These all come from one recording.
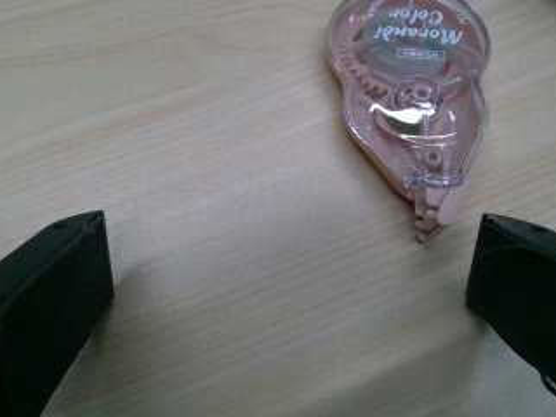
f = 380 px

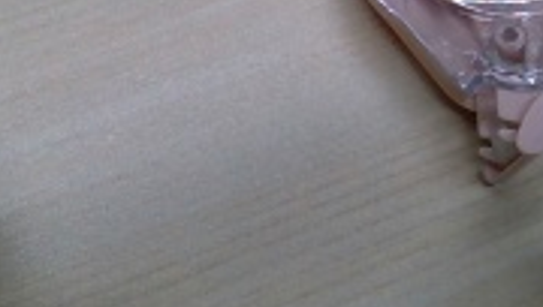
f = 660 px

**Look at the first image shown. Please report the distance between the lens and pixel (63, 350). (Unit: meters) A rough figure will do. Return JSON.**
{"estimate_m": 0.07}

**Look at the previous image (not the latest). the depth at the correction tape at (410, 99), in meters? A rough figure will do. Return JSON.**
{"estimate_m": 0.12}

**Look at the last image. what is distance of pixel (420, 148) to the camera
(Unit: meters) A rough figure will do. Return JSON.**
{"estimate_m": 0.11}

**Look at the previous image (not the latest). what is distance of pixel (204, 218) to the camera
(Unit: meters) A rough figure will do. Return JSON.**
{"estimate_m": 0.11}

